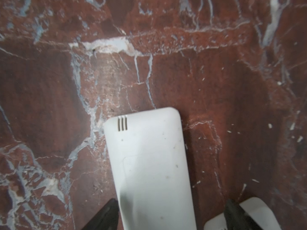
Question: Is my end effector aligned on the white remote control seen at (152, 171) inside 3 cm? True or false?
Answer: true

